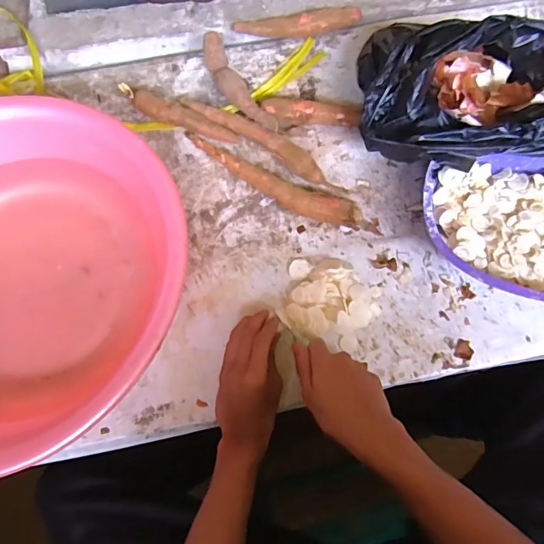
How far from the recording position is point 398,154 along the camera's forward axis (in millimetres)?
565

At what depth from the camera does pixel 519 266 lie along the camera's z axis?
52.4cm

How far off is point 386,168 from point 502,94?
0.583ft

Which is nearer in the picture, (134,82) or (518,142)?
(518,142)

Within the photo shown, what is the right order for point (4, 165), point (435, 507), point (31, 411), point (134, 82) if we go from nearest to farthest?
1. point (435, 507)
2. point (31, 411)
3. point (4, 165)
4. point (134, 82)

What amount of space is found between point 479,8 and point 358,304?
0.548m

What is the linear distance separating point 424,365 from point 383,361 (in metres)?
0.050

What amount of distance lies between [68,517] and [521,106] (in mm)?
774

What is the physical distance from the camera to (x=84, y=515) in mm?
567

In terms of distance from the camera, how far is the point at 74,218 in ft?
1.934

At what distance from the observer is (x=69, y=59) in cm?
70.2

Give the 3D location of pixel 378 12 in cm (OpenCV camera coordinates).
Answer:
(17.1, -41.6, 68.9)

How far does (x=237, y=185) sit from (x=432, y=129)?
0.894 feet

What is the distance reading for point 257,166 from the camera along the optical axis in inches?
24.68

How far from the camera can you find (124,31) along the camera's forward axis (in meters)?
0.692

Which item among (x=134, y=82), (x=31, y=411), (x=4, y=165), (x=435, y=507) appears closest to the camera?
(x=435, y=507)

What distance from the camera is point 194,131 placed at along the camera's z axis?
2.074ft

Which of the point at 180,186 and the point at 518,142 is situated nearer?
the point at 518,142

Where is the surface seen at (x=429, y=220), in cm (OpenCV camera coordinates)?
(18.7, -6.1, 51.6)

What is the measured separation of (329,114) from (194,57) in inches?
9.73

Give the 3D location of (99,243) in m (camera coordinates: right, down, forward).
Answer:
(-0.228, -0.039, 0.581)

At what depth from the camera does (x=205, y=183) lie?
620 millimetres
